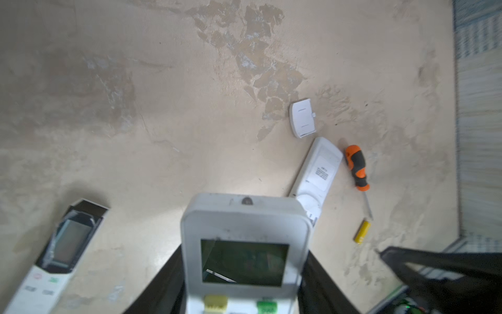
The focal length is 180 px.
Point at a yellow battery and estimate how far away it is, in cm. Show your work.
Position in the image: (362, 231)
Endpoints: (356, 243), (367, 221)
Apparent span = √((367 − 356)² + (243 − 221)²) = 25 px
True span ≈ 4.4 cm
Distance from the camera = focal length × true span / apparent span = 180 × 4.4 / 25 = 31.7 cm
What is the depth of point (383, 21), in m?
0.32
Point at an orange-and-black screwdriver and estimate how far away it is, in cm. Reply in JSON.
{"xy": [357, 168], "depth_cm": 29.0}
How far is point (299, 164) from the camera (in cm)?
27.2
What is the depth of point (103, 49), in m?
0.18
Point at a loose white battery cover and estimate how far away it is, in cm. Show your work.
Position in the image: (302, 118)
Endpoints: (297, 101), (307, 135)
Apparent span = √((307 − 297)² + (135 − 101)²) = 35 px
True span ≈ 5.1 cm
Distance from the camera = focal length × true span / apparent span = 180 × 5.1 / 35 = 26.2 cm
